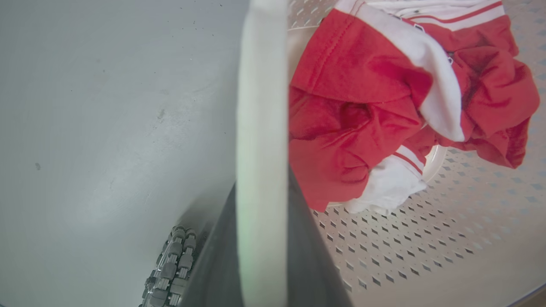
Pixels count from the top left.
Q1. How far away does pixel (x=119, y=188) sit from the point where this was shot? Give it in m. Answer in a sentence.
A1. Seen from the camera, pixel (x=119, y=188) lies at a depth of 0.408 m.

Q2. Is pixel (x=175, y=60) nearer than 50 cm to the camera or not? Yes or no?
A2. yes

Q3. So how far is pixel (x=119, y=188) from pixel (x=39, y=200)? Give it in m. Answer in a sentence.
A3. The straight-line distance between pixel (x=119, y=188) and pixel (x=39, y=200) is 0.155 m.

